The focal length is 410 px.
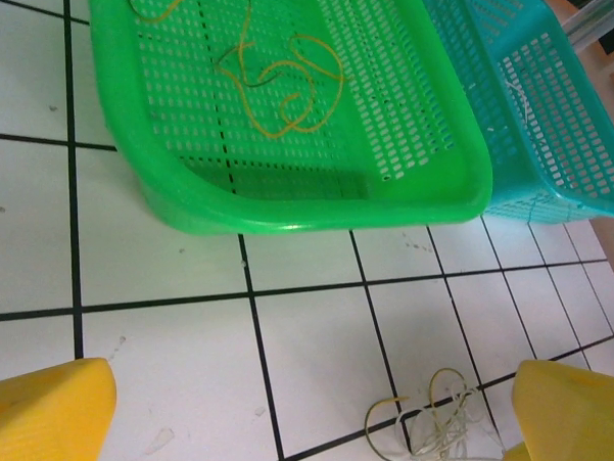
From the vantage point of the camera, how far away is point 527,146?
0.33 meters

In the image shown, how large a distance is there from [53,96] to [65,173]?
5.3 cm

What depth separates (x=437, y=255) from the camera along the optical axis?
0.38 m

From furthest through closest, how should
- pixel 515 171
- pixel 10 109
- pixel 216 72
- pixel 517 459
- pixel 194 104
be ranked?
pixel 515 171 > pixel 216 72 > pixel 194 104 > pixel 10 109 > pixel 517 459

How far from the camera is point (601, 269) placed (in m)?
0.57

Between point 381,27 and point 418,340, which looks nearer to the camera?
point 418,340

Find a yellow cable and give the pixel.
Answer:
(284,62)

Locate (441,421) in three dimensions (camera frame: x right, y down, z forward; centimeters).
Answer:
(10.3, 14.6, 30.5)

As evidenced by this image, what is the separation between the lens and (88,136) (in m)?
0.24

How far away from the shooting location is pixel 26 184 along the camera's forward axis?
0.707 feet

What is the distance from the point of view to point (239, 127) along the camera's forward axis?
308 millimetres

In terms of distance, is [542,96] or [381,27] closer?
[381,27]

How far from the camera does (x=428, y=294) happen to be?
1.163 ft

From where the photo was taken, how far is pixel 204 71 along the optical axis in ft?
1.02

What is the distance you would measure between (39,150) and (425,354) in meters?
0.30

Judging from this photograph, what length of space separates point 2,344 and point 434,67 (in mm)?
337

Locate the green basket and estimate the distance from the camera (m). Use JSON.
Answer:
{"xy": [319, 204], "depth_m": 0.193}

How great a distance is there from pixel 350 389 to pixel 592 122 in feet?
1.58

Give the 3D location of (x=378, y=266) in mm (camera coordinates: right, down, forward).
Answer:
(59, 30, 335)
